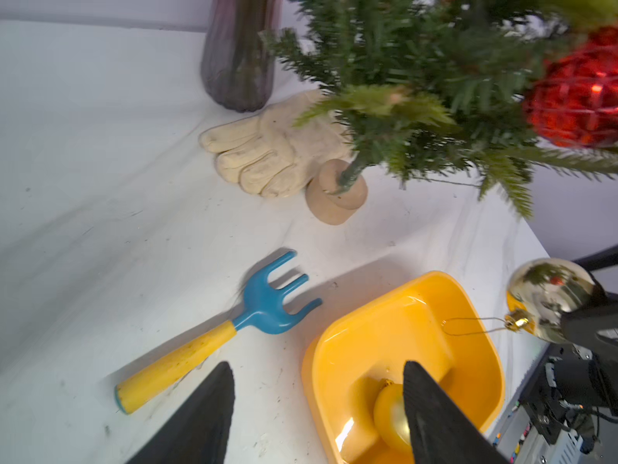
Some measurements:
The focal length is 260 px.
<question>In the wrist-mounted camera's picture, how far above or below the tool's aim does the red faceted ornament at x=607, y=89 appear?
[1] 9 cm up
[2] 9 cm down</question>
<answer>1</answer>
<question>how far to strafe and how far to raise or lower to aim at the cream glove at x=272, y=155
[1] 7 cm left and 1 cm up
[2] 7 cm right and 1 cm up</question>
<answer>1</answer>
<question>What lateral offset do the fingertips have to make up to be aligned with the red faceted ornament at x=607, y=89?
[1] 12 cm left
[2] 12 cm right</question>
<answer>2</answer>
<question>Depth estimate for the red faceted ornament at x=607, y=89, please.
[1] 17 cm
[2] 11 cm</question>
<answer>2</answer>
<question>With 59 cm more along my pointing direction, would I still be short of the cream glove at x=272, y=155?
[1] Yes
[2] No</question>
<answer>2</answer>
